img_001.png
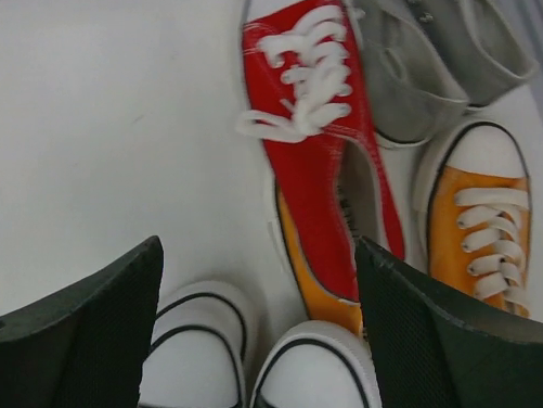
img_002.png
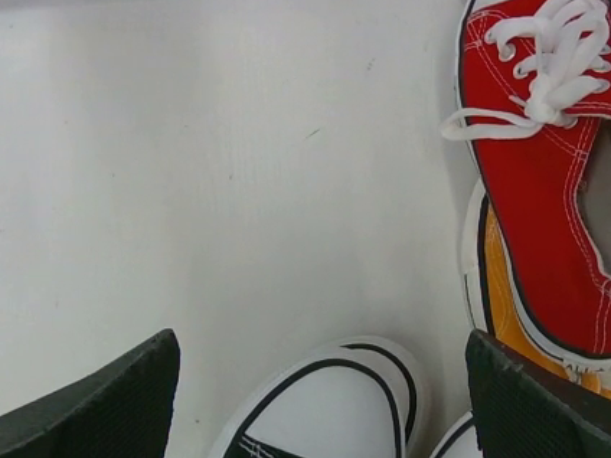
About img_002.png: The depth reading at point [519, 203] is 254 millimetres.
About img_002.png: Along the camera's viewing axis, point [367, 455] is 238 millimetres out.
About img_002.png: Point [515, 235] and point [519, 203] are 15 millimetres apart.
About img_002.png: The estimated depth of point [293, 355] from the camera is 339 millimetres.
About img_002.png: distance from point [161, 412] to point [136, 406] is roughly 19 millimetres
